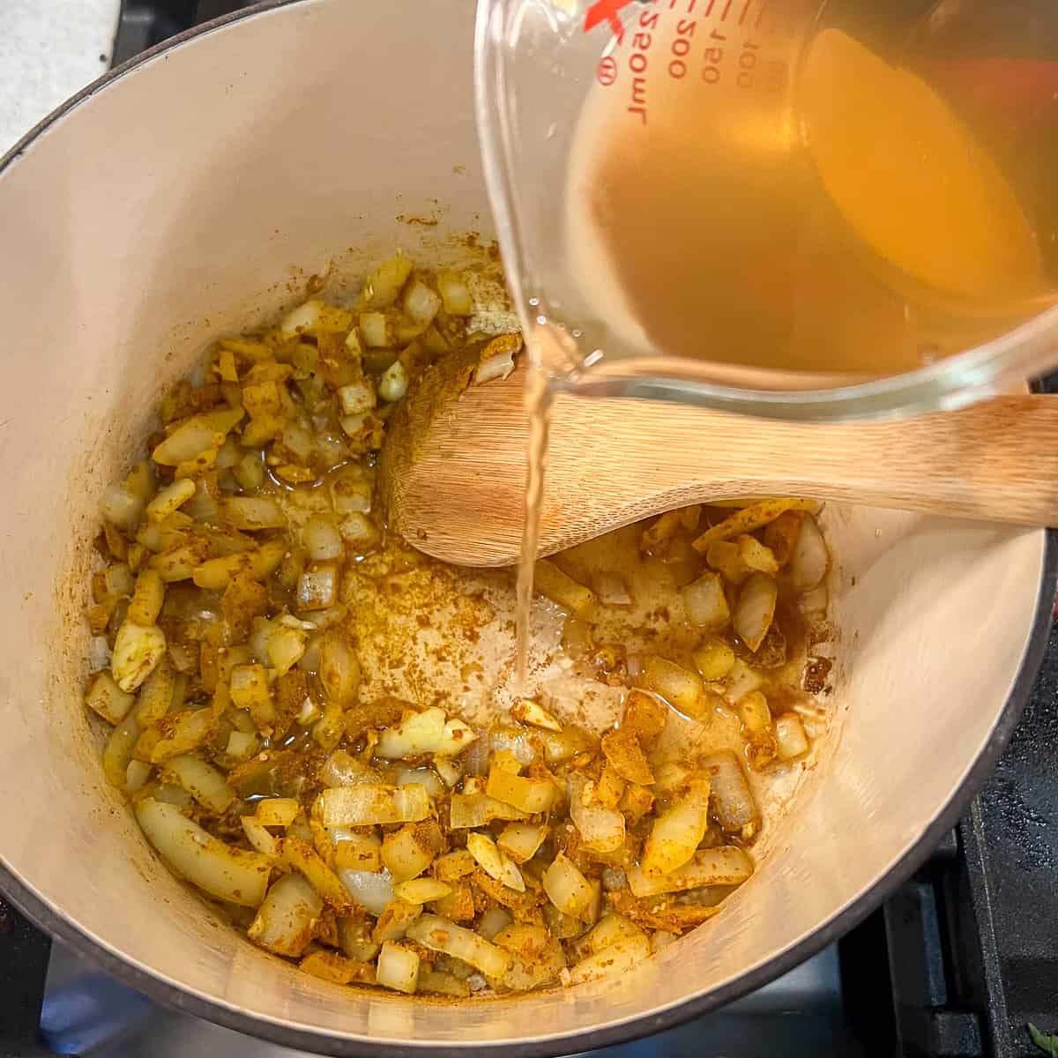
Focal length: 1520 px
Please tell me the depth of the chopped onion @ (203, 855) as seen from the camera.
1) 100 centimetres
2) 40 centimetres
3) 63 centimetres
2
Tell me how far into the scene the spot at (779, 466) sits, measured from the camera.
1) 19 centimetres
2) 77 centimetres
3) 10 centimetres
4) 38 centimetres
4
Depth to the spot at (142, 248), please.
1) 112 centimetres
2) 67 centimetres
3) 40 centimetres
3
How far into the scene is the spot at (156, 105), counting from the camera?
1) 38 centimetres
2) 17 centimetres
1
